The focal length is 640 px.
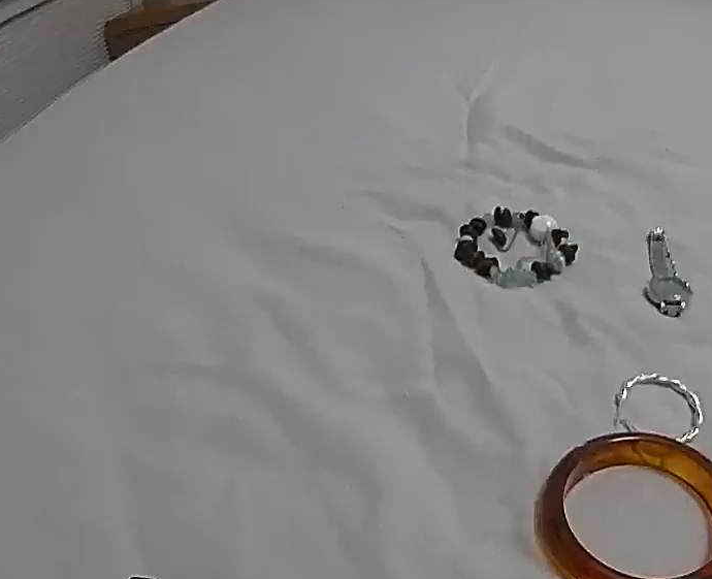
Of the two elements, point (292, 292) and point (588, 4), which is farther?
point (588, 4)

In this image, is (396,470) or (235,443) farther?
(235,443)

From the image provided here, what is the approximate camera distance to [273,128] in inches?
21.15

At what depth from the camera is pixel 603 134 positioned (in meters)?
0.467

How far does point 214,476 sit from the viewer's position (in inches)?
9.71

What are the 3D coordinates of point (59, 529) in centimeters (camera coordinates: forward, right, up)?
(23.3, -12.8, -9.5)

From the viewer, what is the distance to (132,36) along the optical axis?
1.683m

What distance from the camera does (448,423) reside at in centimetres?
25.3

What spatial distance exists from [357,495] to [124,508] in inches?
3.87

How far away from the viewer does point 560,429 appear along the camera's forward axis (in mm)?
243

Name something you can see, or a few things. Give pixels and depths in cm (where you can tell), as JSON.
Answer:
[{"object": "bed", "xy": [249, 326], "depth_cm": 32.0}, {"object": "amber bangle", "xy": [637, 526]}]

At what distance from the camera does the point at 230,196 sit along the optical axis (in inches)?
17.39

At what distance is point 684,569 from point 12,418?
0.316m

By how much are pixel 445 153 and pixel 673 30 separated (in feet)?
1.810

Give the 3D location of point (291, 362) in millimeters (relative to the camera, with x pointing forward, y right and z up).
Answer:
(294, -30, -34)

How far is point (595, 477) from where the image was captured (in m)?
0.223

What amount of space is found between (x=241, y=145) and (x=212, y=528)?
0.360 meters

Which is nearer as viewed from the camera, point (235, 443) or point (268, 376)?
point (235, 443)
